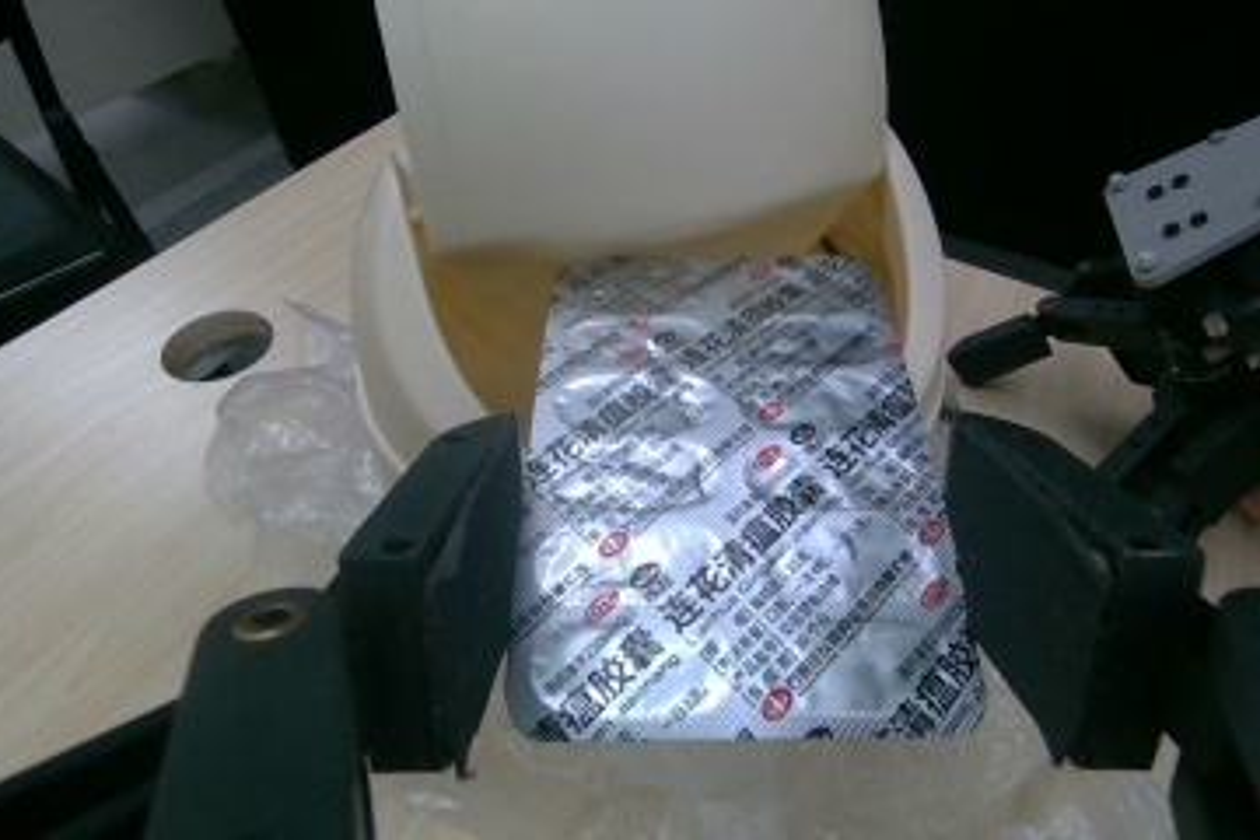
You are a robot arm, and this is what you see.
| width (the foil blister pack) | 5.3 cm |
